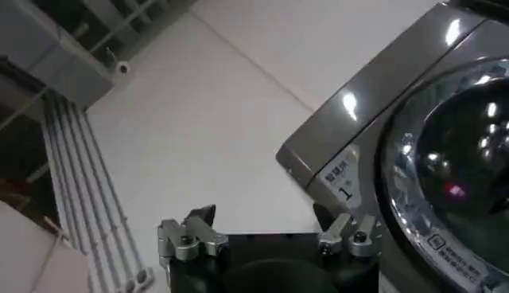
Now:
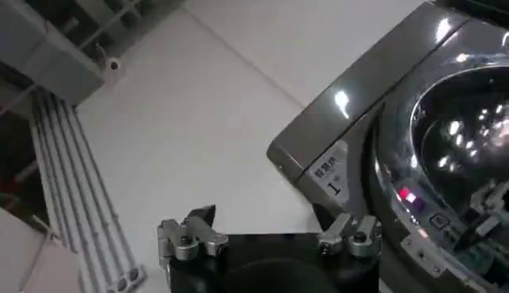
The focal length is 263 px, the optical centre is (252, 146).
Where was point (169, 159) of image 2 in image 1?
[177, 162]
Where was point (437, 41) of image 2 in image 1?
[450, 43]
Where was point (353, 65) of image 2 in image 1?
[364, 68]
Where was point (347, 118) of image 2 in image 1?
[358, 123]
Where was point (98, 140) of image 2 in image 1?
[107, 142]
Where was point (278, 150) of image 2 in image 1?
[288, 154]
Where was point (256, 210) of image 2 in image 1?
[264, 214]
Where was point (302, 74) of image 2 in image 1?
[310, 77]
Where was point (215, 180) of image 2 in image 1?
[223, 183]
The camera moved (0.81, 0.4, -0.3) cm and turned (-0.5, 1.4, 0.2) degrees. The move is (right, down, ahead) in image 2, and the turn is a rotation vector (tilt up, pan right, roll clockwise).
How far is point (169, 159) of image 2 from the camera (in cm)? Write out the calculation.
Same point in image 1: (177, 162)
Lens distortion: small
With the camera's turn undone = (177, 162) rotated by (0.5, -1.4, -0.2) degrees = (170, 160)
Disparity in x = 170 - 169 = 1 px, too small to triangulate
Depth ≈ 177.8 cm
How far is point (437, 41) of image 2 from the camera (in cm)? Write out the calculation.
Same point in image 1: (450, 43)
Lens distortion: small
With the camera's turn undone = (450, 43) rotated by (0.5, -1.4, -0.2) degrees = (440, 42)
Disparity in x = 440 - 437 = 3 px, too small to triangulate
Depth ≈ 73.0 cm
